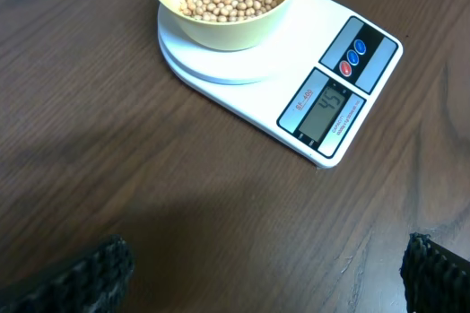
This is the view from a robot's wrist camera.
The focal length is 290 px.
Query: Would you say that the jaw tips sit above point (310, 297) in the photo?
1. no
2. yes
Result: 2. yes
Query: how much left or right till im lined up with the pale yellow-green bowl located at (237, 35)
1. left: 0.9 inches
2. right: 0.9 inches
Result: 1. left: 0.9 inches
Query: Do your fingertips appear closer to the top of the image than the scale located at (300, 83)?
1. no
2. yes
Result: 1. no
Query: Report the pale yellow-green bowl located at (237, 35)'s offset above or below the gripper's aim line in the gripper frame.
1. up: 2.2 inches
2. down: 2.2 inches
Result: 1. up: 2.2 inches
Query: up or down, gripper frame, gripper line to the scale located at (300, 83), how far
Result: up: 0.5 inches
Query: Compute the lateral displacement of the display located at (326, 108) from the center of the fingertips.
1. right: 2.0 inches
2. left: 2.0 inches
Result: 1. right: 2.0 inches
